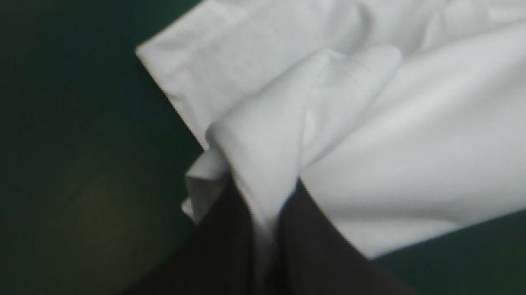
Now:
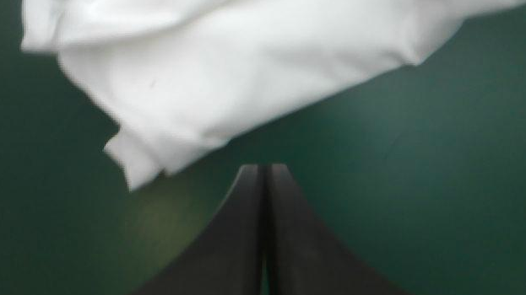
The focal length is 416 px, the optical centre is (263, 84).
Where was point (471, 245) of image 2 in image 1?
out of view
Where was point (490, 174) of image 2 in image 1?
out of view
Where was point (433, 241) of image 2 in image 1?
out of view
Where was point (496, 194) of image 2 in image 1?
out of view
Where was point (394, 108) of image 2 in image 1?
out of view
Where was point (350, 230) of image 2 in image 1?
out of view
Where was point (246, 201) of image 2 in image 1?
on the gripper
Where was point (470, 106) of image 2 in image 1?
out of view
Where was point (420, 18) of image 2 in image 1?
out of view
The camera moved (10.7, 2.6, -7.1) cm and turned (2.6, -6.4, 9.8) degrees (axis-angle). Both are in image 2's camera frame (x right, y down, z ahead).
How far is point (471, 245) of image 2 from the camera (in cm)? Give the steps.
Same point in image 1: out of view, so can't triangulate
Estimated depth: about 26.7 cm
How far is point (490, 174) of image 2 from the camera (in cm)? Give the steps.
Same point in image 1: out of view, so can't triangulate
Estimated depth: about 26.5 cm
